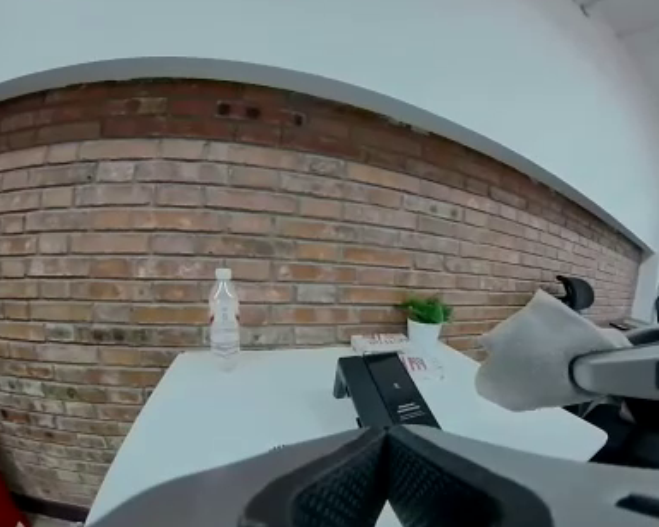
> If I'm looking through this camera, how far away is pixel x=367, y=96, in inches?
24.1 inches
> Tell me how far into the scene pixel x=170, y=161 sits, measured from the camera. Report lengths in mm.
620 millimeters
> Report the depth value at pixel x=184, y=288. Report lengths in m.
0.642 meters
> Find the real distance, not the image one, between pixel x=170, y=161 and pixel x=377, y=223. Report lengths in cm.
57.8 centimeters
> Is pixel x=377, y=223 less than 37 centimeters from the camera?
no
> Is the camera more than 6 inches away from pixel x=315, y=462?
no
